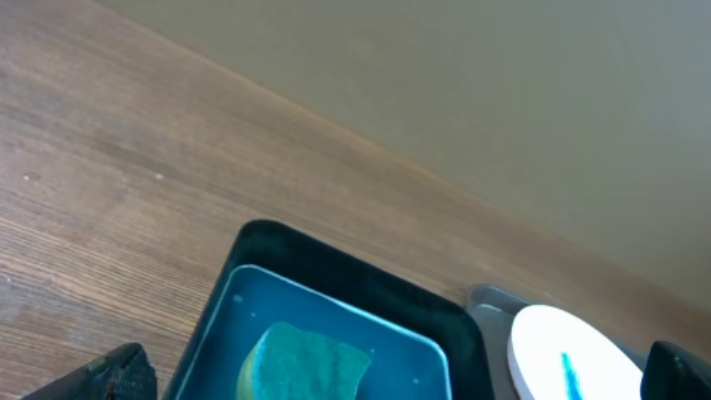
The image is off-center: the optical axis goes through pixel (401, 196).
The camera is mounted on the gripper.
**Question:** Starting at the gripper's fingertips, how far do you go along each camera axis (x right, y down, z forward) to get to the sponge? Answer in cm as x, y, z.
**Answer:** [-5.1, 5.8, 16.5]

